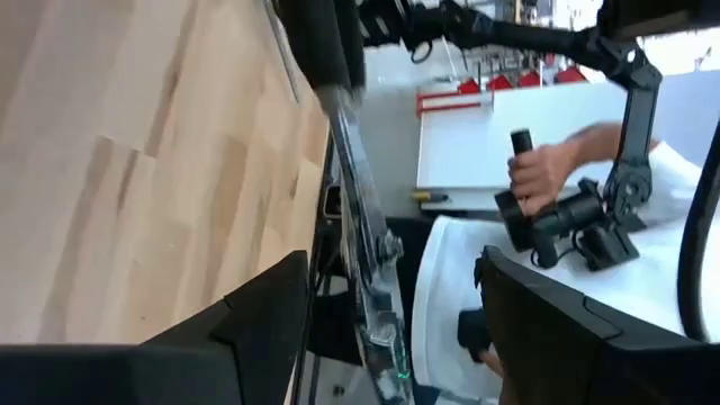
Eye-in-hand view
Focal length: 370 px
- 3D dist the spot at (622, 224) to the spot at (196, 86): 22 inches
- camera depth of the spot at (622, 224): 20 inches
- camera depth of the spot at (224, 234): 13 inches
- the spot at (196, 86) depth from viewpoint: 12 inches
- estimated depth of the spot at (504, 151): 135 inches
